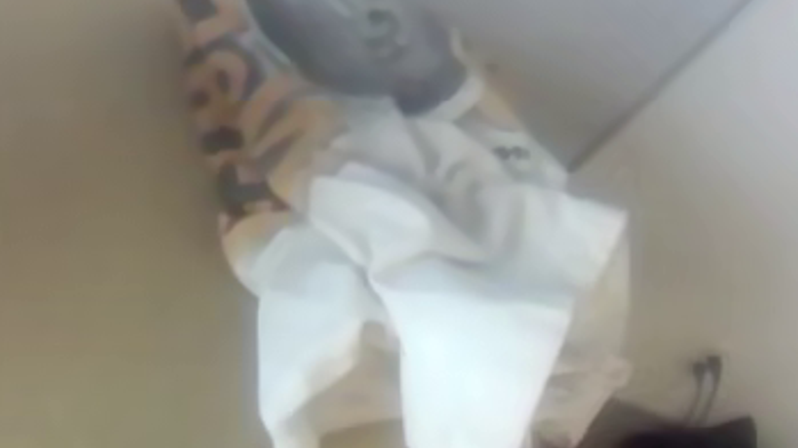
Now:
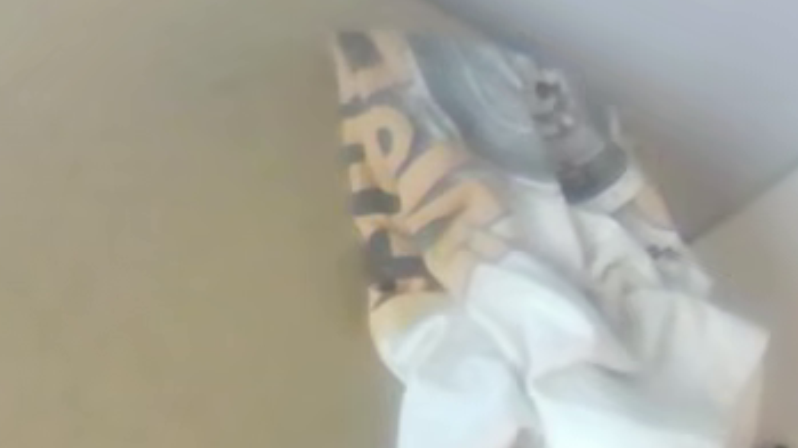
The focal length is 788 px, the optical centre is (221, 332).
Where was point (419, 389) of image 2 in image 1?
[272, 299]
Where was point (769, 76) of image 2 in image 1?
out of view
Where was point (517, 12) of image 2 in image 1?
out of view
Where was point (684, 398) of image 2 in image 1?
[538, 279]
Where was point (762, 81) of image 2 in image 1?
out of view
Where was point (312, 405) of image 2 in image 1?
[177, 330]
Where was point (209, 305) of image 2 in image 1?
[71, 249]
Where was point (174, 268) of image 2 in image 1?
[37, 221]
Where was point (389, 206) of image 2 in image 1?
[236, 141]
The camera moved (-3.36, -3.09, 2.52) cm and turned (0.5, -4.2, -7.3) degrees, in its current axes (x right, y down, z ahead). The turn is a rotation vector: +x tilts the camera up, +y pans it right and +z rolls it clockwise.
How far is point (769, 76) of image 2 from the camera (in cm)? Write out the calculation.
In image 1: out of view, so can't triangulate
Depth ~ 59.9 cm
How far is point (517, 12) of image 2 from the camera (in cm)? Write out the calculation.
In image 1: out of view, so can't triangulate
Depth ~ 65.6 cm
